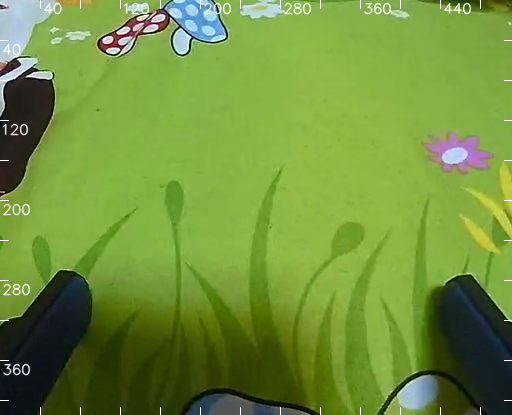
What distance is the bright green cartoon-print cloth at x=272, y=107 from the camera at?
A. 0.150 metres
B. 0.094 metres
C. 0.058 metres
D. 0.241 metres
A
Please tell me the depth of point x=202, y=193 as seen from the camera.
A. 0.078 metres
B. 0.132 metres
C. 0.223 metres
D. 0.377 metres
B
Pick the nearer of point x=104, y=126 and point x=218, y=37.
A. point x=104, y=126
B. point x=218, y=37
A
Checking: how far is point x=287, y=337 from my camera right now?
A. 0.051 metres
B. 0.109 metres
B
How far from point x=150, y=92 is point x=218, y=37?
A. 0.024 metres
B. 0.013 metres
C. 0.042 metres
C
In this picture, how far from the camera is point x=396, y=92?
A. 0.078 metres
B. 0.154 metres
B
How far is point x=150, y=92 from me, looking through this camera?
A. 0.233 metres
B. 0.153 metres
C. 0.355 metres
B
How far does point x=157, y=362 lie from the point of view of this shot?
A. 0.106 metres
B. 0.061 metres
A
